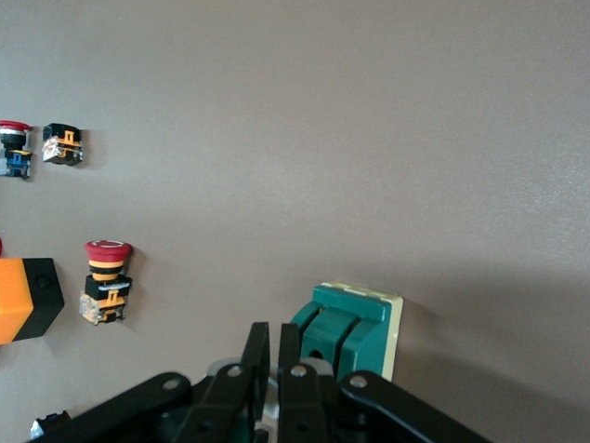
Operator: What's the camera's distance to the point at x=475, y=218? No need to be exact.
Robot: ~18 cm.
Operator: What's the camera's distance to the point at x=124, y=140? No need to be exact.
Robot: ~37 cm.
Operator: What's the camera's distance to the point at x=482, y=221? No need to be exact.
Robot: ~18 cm.
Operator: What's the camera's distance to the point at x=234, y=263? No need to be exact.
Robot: ~27 cm.
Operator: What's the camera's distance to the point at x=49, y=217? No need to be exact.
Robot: ~47 cm.
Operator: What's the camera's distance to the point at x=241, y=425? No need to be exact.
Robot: ~10 cm.
